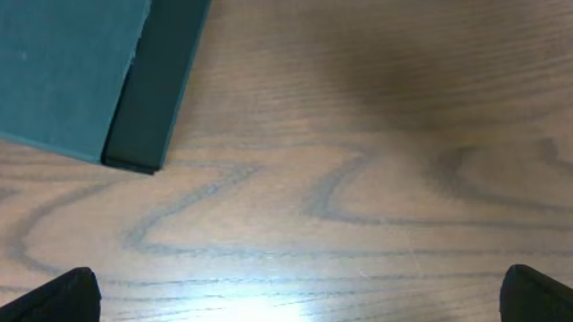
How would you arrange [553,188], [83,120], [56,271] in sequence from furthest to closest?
[56,271] > [553,188] > [83,120]

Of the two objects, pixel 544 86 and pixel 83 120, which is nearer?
pixel 83 120

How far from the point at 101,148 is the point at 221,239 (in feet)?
0.38

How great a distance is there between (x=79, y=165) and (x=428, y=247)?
27.2 centimetres

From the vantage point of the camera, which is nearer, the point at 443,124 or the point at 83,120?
the point at 83,120

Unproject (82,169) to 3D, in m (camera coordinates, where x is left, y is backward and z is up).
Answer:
(0.160, -0.327, -0.006)

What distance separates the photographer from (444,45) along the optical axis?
31.0cm

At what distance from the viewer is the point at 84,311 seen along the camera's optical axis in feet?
0.31

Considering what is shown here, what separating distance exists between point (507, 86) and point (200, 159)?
0.24 m

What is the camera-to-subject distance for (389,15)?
12.47 inches

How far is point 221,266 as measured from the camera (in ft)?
1.01

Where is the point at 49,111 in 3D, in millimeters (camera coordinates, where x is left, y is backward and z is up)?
(138, -241, 29)

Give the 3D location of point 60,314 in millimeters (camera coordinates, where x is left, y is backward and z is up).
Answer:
(46, -85, -31)

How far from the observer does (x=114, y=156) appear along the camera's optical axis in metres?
0.25

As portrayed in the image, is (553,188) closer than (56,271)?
Yes

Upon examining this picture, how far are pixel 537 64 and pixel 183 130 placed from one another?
27.4 centimetres

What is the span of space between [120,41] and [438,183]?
0.764 ft

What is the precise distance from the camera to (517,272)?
0.09 metres

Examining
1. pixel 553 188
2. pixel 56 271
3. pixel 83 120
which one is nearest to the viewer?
pixel 83 120

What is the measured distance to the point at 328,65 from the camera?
0.32 metres

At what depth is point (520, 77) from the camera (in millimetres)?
303

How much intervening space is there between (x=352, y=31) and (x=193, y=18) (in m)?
0.12

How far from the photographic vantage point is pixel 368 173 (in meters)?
0.31
